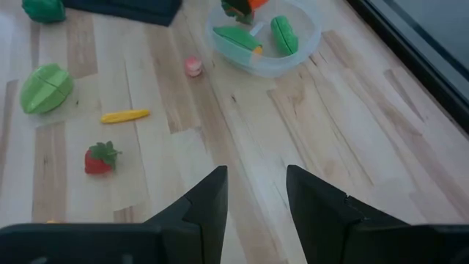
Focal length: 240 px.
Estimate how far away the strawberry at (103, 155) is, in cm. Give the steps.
Actual span: about 3.8 cm
Opposite edges: (103, 143), (103, 173)
Span in the image = 173 - 143 = 30 px
Distance = focal length * actual span / span in the image = 240 * 3.8 / 30 = 30.4 cm
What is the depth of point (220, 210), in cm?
8.1
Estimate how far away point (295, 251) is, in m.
0.267
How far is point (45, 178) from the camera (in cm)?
29.8
